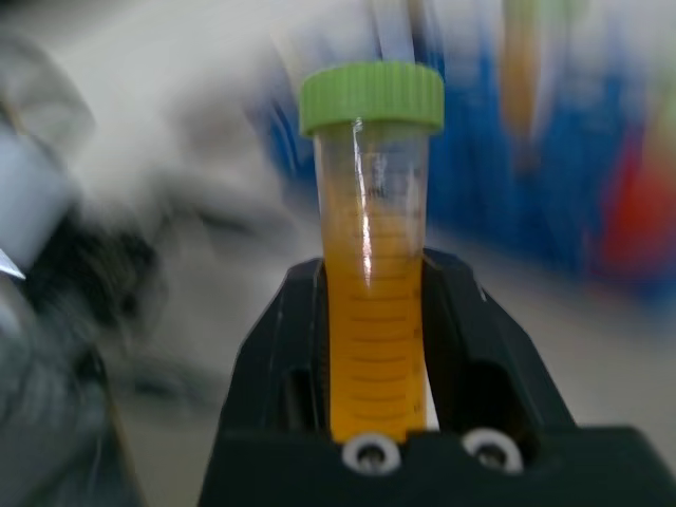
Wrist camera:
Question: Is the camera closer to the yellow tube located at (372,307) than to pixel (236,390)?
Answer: No.

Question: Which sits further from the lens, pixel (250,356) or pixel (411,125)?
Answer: pixel (411,125)

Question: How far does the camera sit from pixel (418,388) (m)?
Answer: 0.101

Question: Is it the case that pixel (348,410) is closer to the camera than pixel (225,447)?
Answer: No.

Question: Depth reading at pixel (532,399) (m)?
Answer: 0.062

